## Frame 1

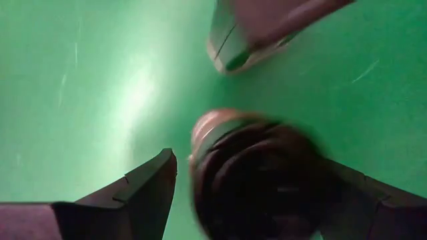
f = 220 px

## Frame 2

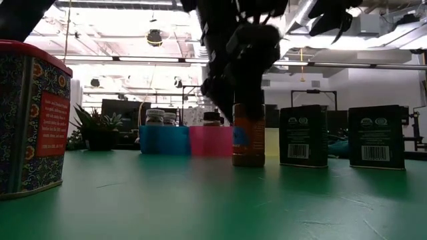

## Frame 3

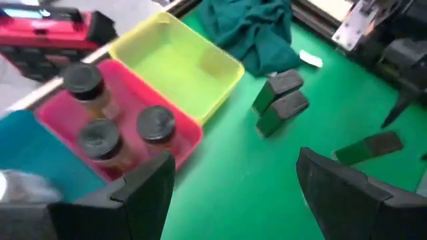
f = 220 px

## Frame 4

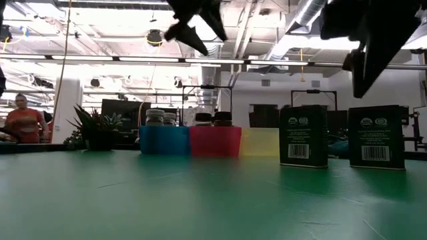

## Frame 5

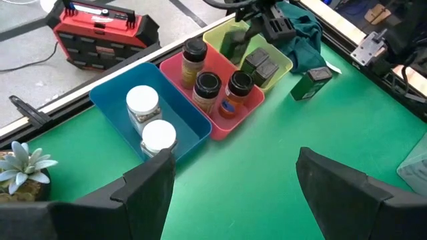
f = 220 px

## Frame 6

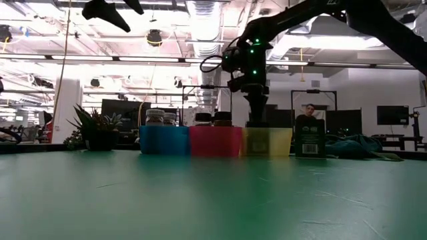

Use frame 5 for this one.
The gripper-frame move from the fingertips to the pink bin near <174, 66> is 3.9 inches to the left, 0.4 inches up and 14.3 inches forward.
